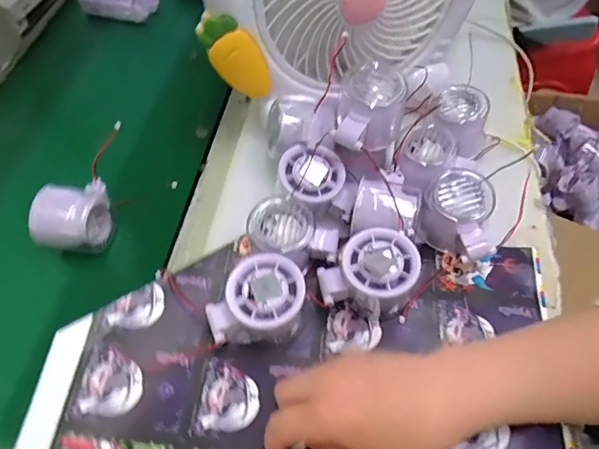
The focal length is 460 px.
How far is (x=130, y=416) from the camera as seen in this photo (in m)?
0.34

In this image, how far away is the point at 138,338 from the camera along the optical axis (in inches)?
14.60

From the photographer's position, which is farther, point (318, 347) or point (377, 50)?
point (377, 50)

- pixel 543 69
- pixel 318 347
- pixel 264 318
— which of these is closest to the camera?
pixel 264 318

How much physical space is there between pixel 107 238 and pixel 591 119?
1.02m

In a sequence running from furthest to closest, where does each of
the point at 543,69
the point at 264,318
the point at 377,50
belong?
the point at 543,69, the point at 377,50, the point at 264,318

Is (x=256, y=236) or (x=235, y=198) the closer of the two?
(x=256, y=236)

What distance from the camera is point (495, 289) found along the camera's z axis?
391 millimetres

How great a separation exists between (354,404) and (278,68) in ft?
1.02

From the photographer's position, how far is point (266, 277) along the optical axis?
1.149ft

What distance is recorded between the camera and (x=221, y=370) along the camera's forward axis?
36.7 centimetres

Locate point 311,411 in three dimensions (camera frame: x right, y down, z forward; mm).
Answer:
(8, 118, 288)

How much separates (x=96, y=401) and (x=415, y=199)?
304mm

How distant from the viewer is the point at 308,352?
372mm

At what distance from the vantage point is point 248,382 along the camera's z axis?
0.36m

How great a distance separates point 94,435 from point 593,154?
2.835ft

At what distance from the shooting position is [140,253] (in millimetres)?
484

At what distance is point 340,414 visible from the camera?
27.2cm

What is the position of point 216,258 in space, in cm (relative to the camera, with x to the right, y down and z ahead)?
(-7.5, 3.1, 41.3)

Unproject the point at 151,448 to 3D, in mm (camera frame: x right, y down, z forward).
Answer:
(-109, 165, 336)

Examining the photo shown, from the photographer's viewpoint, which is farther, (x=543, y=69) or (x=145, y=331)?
(x=543, y=69)

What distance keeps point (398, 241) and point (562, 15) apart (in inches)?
31.84

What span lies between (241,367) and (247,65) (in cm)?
26.6
